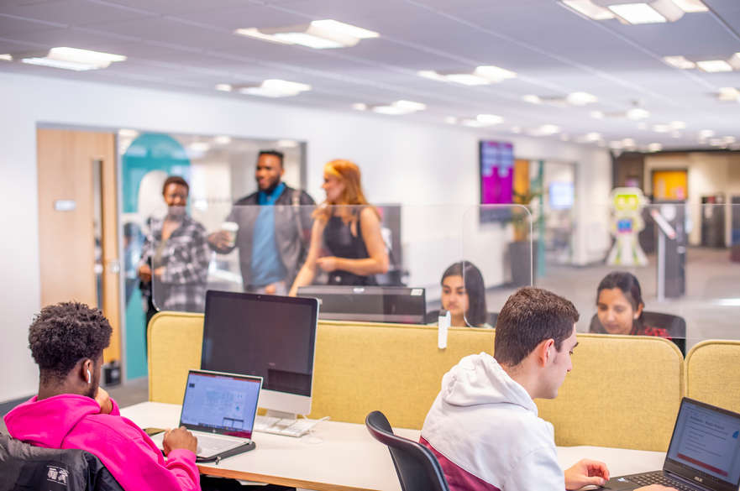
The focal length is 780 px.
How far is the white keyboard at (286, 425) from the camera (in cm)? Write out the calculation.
Edge pixels: (254, 424), (313, 428)
Real size ≈ 20.6 cm
Size in the image = √((313 − 254)² + (428 − 424)²) = 59 px
Depth = focal length × real size / size in the image = 780 × 20.6 / 59 = 272.3 cm
